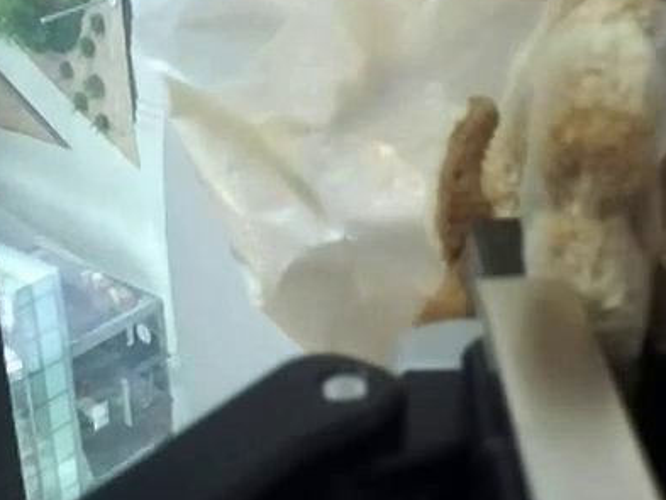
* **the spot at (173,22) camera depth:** 23.5 cm
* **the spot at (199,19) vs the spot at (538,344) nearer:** the spot at (538,344)
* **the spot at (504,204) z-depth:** 15.8 cm
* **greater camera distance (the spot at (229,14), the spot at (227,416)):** the spot at (229,14)
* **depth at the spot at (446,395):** 12.9 cm
